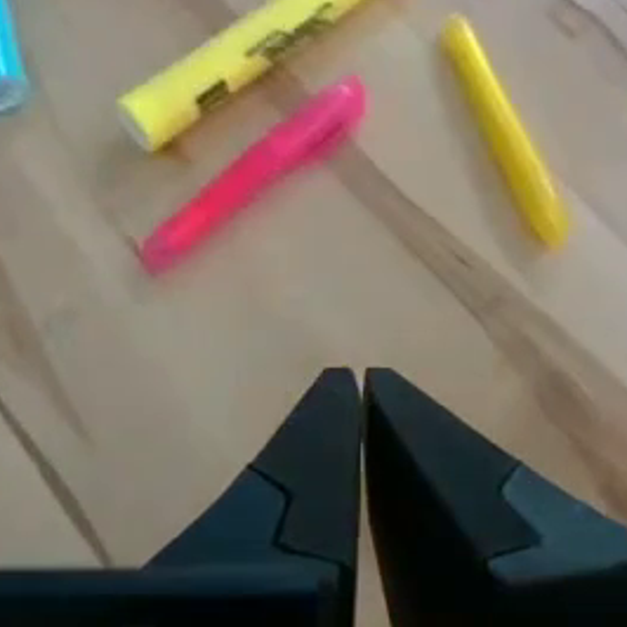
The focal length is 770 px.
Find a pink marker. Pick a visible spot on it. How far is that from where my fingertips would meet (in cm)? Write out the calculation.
Where the fingertips would meet: pixel (374, 407), depth ≈ 10.9 cm
Pink marker: pixel (253, 175), depth ≈ 22.8 cm
Forward = object depth - fingertip depth = 22.8 - 10.9 = 11.9 cm
Right of the fingertips ≈ -2.4 cm
Down from the fingertips ≈ -4.8 cm
Total distance = √(forward² + right² + down²) = √(11.9² + (-2.4)² + (-4.8)²) = 13.1 cm
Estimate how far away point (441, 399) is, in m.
0.214
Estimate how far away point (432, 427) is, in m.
0.085
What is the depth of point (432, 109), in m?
0.249
